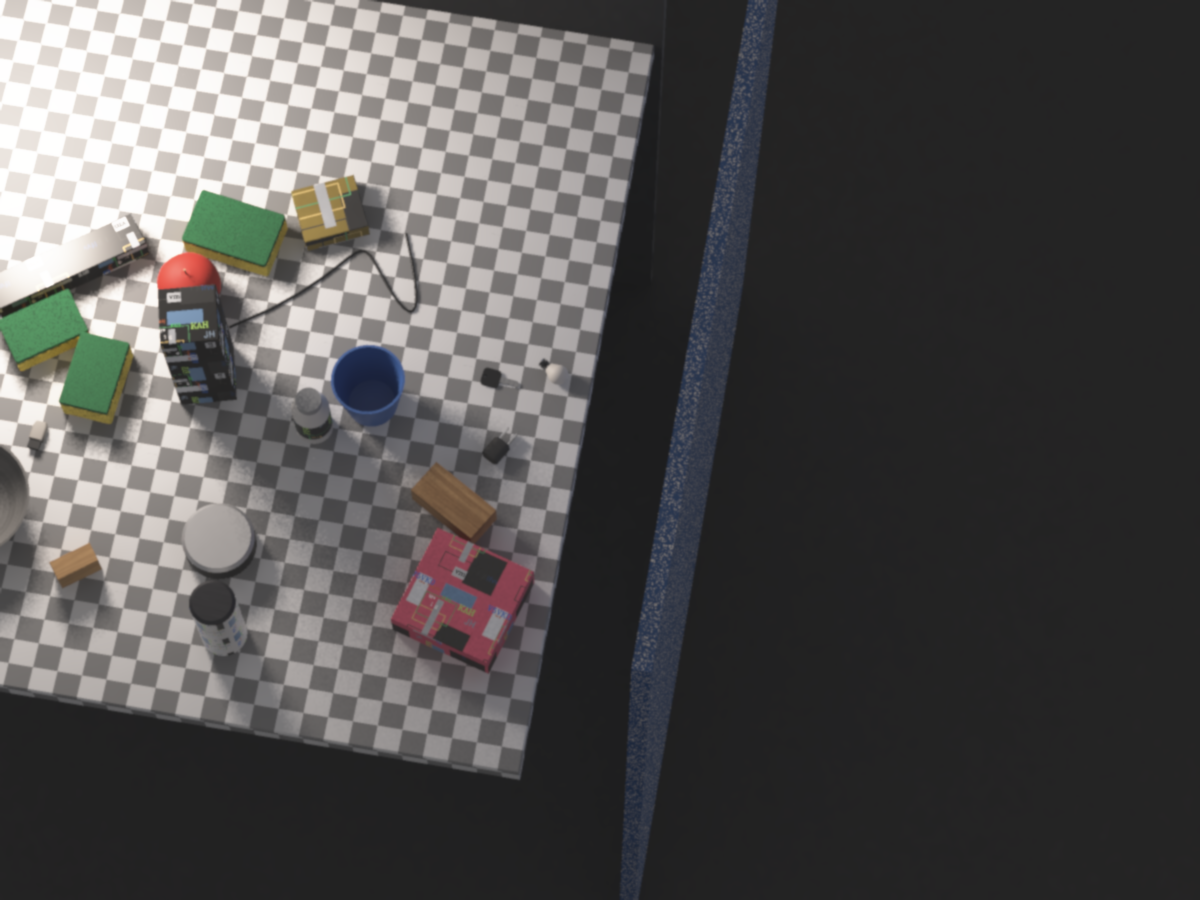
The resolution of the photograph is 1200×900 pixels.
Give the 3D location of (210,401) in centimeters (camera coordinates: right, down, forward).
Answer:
(-46.4, -5.8, 374.4)

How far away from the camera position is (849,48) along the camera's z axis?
4.776m

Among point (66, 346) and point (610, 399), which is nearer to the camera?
point (66, 346)

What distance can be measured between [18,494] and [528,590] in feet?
2.000

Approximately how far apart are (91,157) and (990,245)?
1.454 metres

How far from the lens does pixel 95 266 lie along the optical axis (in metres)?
3.770

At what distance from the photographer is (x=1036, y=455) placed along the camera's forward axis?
179.42 inches

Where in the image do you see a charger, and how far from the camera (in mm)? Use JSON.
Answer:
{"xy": [497, 448], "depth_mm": 3712}

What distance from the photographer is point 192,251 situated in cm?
380.4

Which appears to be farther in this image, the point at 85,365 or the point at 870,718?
the point at 870,718

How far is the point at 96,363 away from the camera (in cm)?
372.2

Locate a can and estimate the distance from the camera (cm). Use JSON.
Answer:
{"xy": [218, 617], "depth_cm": 351.9}

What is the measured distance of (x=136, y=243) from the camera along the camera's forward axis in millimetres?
3777

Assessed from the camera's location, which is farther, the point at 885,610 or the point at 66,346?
the point at 885,610

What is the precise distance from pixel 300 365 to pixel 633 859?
2.411 feet

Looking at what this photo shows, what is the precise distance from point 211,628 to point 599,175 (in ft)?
2.497

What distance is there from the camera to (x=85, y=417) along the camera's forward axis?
3735 millimetres

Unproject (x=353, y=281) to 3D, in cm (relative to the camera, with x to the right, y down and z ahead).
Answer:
(-29.8, -20.4, 380.0)

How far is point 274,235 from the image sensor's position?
3781 millimetres
